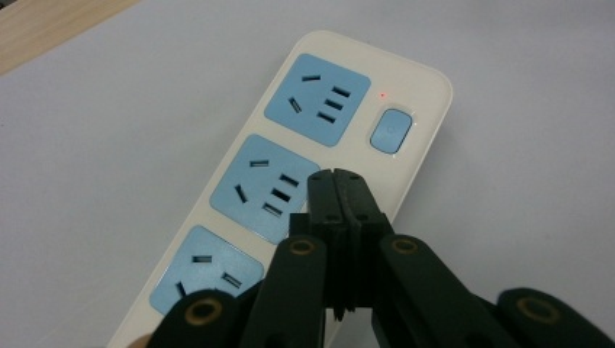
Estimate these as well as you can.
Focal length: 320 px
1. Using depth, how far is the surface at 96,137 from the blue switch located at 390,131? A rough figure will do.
Approx. 16 cm.
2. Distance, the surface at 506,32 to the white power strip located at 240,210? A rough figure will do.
Approx. 16 cm.
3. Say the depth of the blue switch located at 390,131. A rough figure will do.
Approx. 12 cm.
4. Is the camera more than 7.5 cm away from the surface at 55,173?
Yes.
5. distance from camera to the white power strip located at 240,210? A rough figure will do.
Approx. 12 cm.
